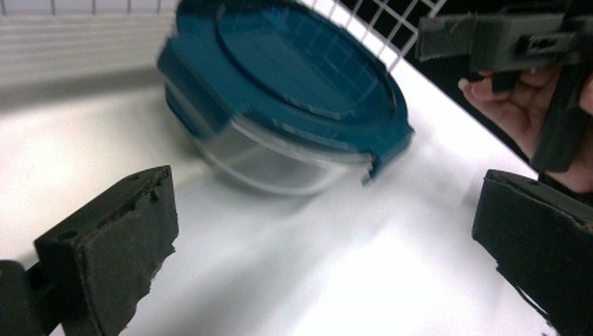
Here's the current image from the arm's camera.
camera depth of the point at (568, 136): 231 millimetres
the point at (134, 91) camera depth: 195 millimetres
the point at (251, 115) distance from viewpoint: 148 millimetres
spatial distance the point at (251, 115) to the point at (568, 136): 246 millimetres
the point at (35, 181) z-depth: 138 millimetres
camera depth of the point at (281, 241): 191 millimetres
